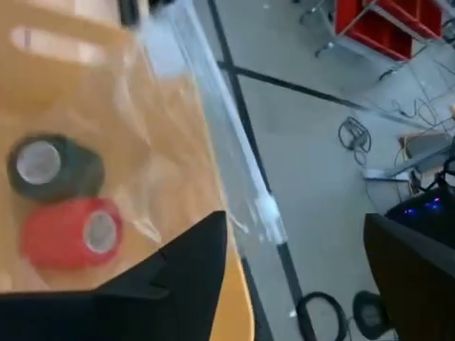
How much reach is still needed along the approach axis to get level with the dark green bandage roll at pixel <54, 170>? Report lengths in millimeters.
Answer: 107
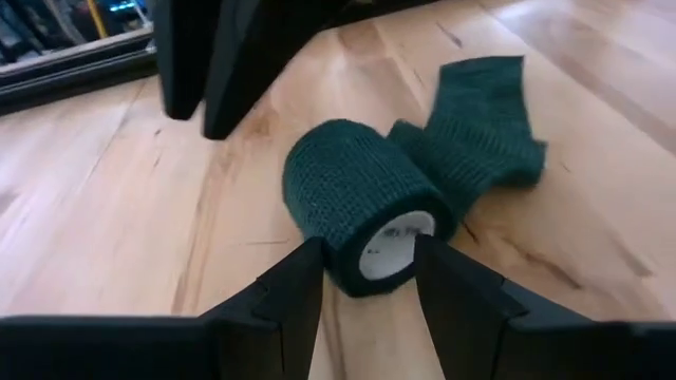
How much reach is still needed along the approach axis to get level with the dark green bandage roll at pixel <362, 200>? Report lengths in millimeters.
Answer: 6
